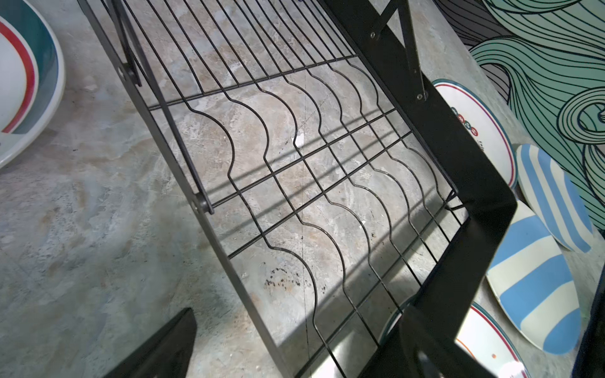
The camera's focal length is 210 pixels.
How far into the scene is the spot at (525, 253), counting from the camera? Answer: 0.304 meters
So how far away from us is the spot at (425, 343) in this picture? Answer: 0.076 meters
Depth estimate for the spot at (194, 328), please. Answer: 0.092 meters
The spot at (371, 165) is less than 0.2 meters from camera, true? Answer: no
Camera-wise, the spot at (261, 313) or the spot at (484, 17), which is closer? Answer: the spot at (261, 313)
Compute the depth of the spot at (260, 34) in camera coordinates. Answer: 0.256 meters
